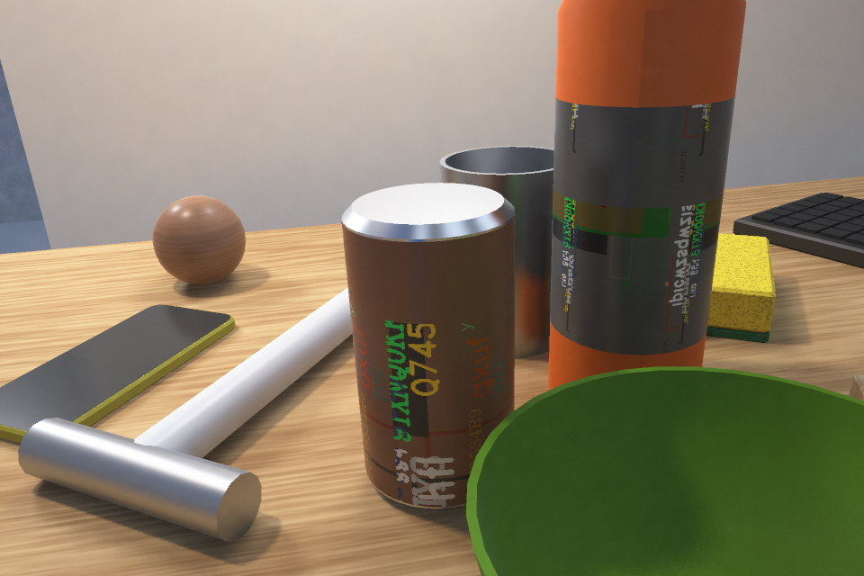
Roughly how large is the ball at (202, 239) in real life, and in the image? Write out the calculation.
Physical size ~ 6.4 cm
Edge pixels: (153, 239), (245, 239)
Size in the image = 245 - 153 = 92 px
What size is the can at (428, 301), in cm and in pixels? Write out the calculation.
Physical size ~ 13.1 cm
Edge pixels: (428, 183), (428, 508)
Size in the image = 508 - 183 = 325 px
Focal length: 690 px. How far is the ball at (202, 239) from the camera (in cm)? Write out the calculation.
Distance from the camera = focal length * physical size / size in the image = 690 * 6.4 / 92 = 48.0 cm
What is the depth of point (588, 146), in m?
0.29
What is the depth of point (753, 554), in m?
0.24
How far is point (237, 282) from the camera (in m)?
0.53
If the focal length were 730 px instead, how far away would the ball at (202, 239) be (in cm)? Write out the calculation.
Distance from the camera = focal length * physical size / size in the image = 730 * 6.4 / 92 = 50.8 cm
